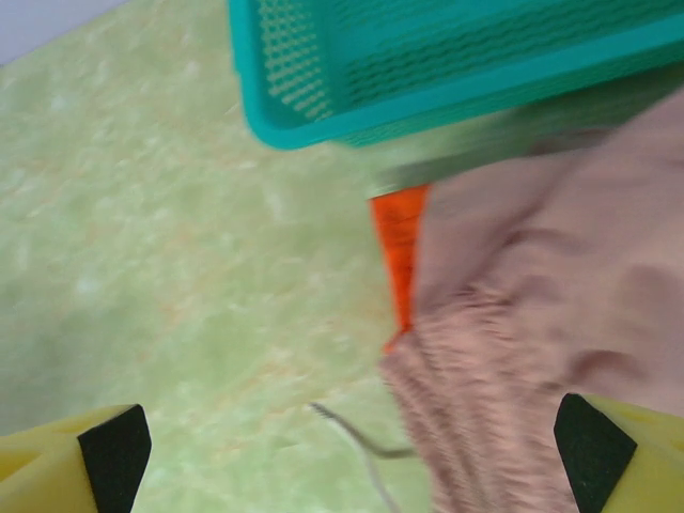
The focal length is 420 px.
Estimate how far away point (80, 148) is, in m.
0.45
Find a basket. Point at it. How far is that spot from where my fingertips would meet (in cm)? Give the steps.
Where the fingertips would meet: pixel (352, 420), depth ≈ 9.3 cm
Basket: pixel (355, 72), depth ≈ 35.4 cm
Ahead = object depth - fingertip depth = 35.4 - 9.3 = 26.1 cm
Right of the fingertips ≈ 0.7 cm
Down from the fingertips ≈ -19.4 cm
Distance = √(ahead² + right² + down²) = √(26.1² + 0.7² + (-19.4)²) = 32.5 cm
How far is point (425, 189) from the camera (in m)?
0.28
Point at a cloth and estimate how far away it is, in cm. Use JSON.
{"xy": [524, 299], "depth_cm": 16.8}
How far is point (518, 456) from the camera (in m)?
0.17
